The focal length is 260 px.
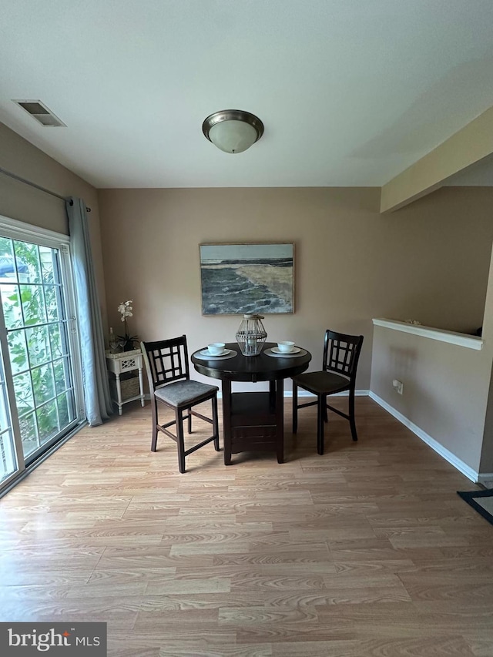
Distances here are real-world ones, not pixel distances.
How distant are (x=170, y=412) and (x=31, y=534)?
160cm

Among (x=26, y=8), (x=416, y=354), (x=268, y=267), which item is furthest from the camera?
(x=268, y=267)

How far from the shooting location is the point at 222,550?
1375 mm

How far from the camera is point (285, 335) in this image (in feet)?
10.6

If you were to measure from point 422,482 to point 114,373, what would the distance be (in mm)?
2939

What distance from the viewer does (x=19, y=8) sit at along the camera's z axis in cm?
107

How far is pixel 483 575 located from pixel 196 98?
9.82ft

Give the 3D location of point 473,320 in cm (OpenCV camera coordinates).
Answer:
(282, -11, 323)

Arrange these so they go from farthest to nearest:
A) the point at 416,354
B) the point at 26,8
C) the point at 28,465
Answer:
the point at 416,354 > the point at 28,465 > the point at 26,8

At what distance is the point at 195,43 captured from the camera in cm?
123

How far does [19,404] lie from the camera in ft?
6.64

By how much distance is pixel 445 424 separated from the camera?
213 cm

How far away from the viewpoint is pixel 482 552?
135 centimetres

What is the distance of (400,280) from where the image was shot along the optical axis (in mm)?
3178

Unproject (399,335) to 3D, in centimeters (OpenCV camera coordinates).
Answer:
(161, 7, 274)

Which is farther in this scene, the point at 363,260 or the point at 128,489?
the point at 363,260

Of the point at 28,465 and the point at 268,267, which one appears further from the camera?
the point at 268,267

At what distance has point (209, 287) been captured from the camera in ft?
10.3

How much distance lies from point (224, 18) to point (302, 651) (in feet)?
8.48

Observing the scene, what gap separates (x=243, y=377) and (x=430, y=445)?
71.6 inches

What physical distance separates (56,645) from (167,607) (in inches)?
16.6

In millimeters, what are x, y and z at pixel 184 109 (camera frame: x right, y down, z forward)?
(-405, -1429, 1698)

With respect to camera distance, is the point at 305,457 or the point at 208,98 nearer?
the point at 208,98
